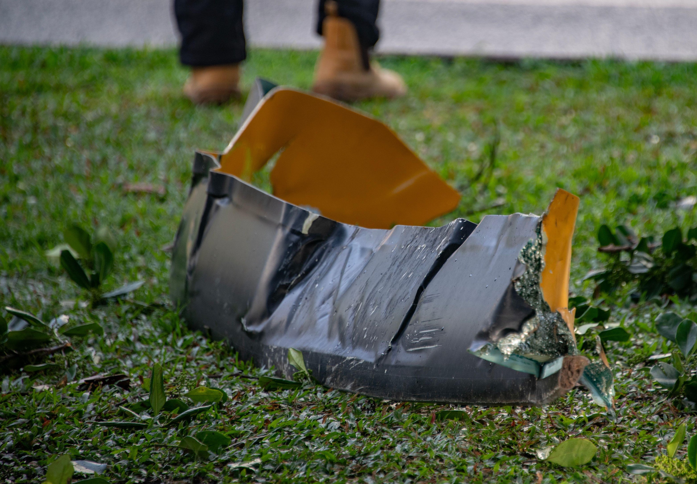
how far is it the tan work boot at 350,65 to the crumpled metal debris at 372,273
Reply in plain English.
The distance separating the tan work boot at 350,65 and the crumpled metal debris at 372,273 is roughly 1.76 metres.

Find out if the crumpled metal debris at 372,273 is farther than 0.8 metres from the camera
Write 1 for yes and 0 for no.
1

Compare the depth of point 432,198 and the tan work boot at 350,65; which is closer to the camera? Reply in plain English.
Checking point 432,198 against the tan work boot at 350,65, the one with less depth is point 432,198.

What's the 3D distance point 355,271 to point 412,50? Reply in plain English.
Measured in 3D, the distance from point 355,271 to point 412,50 is 2.44 metres.

